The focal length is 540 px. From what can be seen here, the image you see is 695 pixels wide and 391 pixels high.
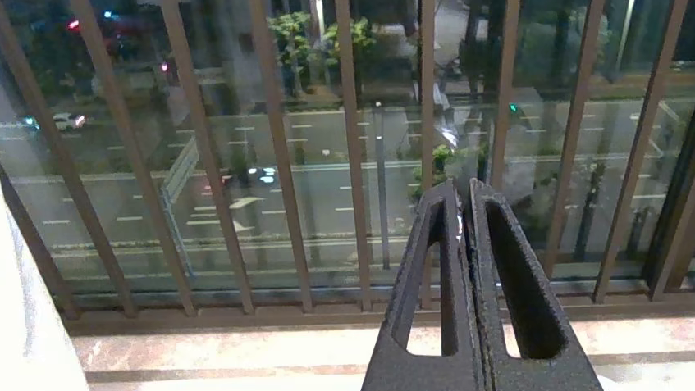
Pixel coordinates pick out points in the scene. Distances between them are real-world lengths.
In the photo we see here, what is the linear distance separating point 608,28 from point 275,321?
830 mm

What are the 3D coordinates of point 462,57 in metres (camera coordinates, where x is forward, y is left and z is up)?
(0.819, -0.175, 0.211)

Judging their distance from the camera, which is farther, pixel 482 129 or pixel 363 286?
pixel 363 286

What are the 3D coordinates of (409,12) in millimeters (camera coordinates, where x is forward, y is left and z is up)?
(784, -89, 263)

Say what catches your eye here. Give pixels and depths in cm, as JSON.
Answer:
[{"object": "balcony railing", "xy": [348, 124], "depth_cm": 89.7}]

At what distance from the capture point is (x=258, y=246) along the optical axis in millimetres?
1081

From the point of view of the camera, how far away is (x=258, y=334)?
1147 millimetres

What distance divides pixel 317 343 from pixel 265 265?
0.194 metres

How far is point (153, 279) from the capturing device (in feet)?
3.773

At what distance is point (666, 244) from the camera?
39.64 inches

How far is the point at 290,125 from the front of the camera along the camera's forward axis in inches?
35.82

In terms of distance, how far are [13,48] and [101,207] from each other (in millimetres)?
300

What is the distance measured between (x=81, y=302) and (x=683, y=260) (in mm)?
1254

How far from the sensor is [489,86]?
845 mm

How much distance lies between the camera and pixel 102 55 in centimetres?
85.4

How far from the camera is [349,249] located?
107.7cm

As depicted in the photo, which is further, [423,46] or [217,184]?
[217,184]
